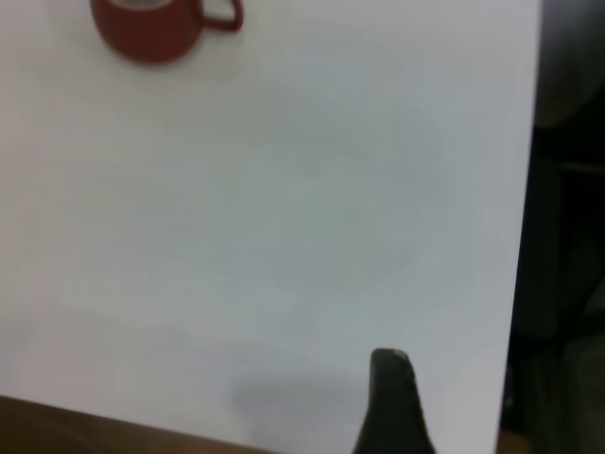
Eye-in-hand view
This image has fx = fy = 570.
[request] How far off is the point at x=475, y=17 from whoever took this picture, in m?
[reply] ~0.588 m.
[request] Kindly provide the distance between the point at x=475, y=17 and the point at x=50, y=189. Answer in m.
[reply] ~0.438 m.
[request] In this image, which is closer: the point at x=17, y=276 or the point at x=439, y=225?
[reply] The point at x=17, y=276.
